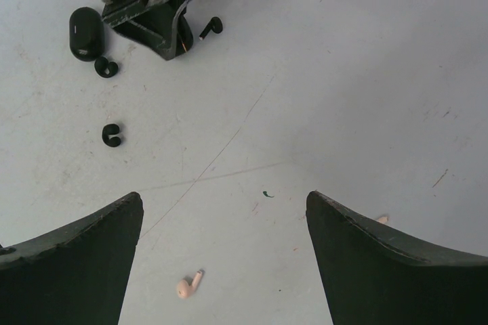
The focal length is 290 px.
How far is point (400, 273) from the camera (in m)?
0.069
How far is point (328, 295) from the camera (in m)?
0.119
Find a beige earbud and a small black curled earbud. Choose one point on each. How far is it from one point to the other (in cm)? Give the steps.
Beige earbud: at (186, 289), depth ~ 29.7 cm
Small black curled earbud: at (102, 66), depth ~ 34.2 cm
Offset in the image plane ~ 26.5 cm
Depth offset = 34.2 - 29.7 = 4.5 cm
Distance = sqrt(offset in the image plane**2 + depth offset**2) = sqrt(26.5**2 + 4.5**2) = 26.9 cm
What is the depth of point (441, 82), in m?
0.316
